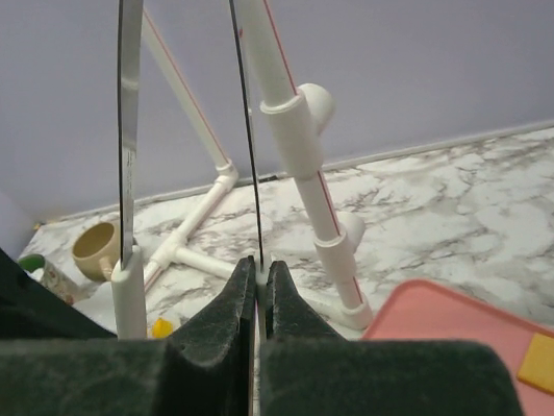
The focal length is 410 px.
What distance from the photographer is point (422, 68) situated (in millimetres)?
618

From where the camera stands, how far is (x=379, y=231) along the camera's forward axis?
601mm

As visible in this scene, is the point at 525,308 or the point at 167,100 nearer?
the point at 525,308

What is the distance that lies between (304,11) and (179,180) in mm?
427

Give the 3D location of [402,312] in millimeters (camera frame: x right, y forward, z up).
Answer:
(155, 498, -129)

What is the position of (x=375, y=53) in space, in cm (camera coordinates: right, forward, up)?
(14.8, 61.2, 23.1)

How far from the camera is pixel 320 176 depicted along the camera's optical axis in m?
0.34

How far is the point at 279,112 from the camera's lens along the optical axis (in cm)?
28.8

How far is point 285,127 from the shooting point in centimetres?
29.6

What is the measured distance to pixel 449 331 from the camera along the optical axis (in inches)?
18.13

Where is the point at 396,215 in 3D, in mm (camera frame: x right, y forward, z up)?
(180, 613, -11)

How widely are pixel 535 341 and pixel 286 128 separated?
0.35m

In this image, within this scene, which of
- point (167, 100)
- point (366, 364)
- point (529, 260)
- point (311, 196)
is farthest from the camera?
point (167, 100)

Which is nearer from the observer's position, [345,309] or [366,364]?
[366,364]

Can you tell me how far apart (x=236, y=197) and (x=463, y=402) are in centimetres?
75.7

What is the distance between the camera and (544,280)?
463 mm

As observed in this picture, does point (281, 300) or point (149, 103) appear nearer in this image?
point (281, 300)

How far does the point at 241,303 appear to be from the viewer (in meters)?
0.10

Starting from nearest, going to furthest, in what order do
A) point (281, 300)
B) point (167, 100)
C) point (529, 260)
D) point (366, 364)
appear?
point (366, 364) → point (281, 300) → point (529, 260) → point (167, 100)

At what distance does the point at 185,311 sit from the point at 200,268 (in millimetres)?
72

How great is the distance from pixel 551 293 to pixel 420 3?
1.336 feet

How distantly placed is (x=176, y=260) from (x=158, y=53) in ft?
1.08

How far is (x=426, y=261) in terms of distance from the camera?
21.19 inches
